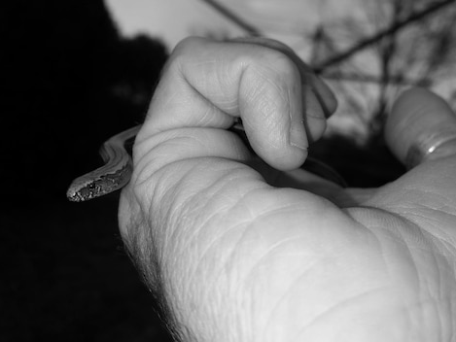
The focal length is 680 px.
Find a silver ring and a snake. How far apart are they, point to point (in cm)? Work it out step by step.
Silver ring: pixel (436, 144), depth ≈ 19.4 cm
Snake: pixel (124, 167), depth ≈ 22.9 cm
Gap in the image plane ≈ 9.7 cm
Depth gap = 22.9 − 19.4 = 3.5 cm
Straight-line distance = √(gap in the image plane² + depth gap²) = √(9.7² + 3.5²) = 10.3 cm
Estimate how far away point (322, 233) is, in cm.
13.5
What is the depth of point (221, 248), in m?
0.137
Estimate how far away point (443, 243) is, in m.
0.144
